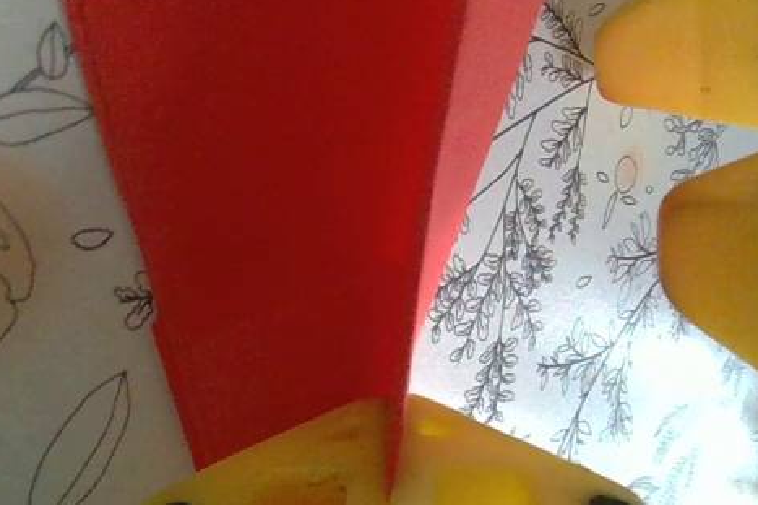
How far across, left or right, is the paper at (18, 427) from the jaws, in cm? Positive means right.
-4.5
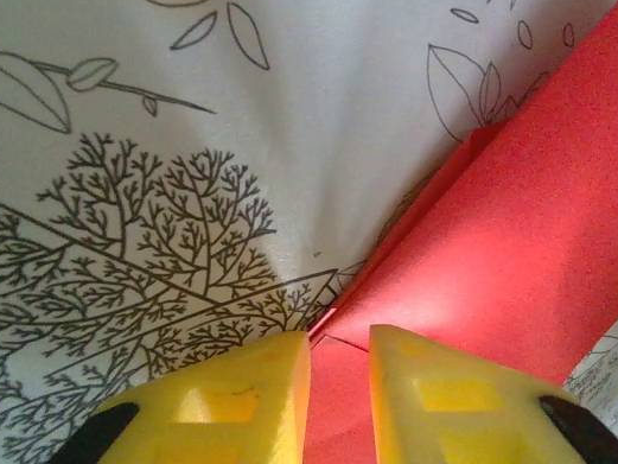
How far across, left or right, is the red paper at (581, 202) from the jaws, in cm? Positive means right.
5.8
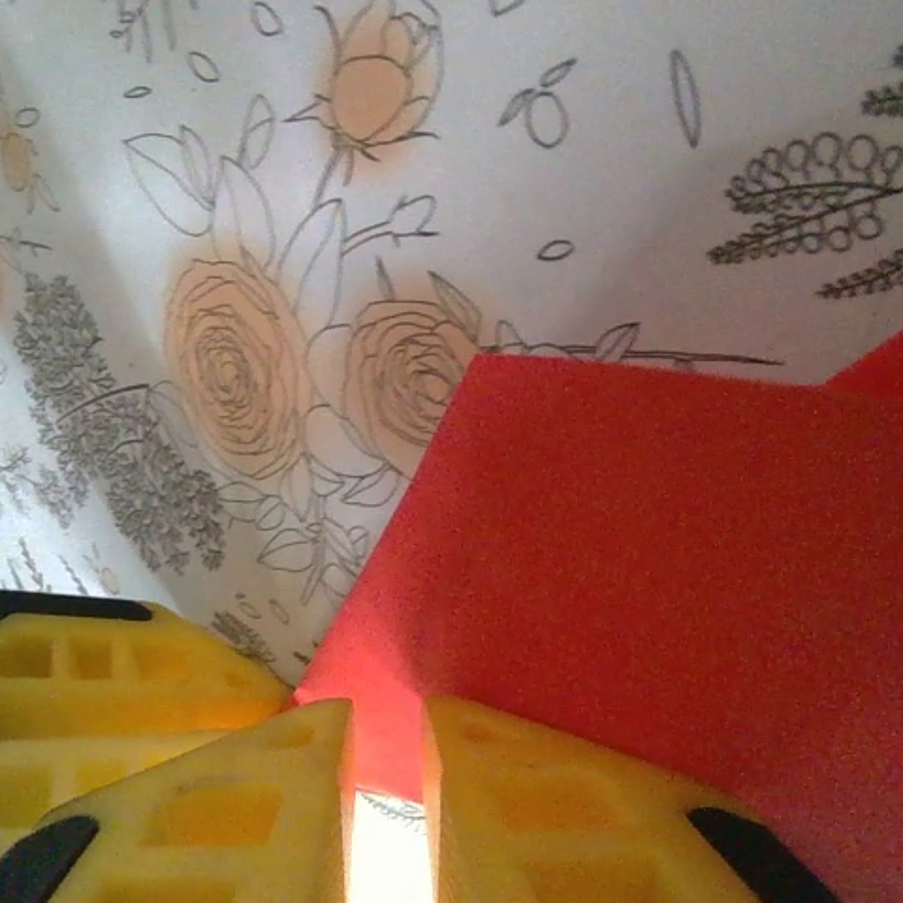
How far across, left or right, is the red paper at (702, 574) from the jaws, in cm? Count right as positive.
2.7
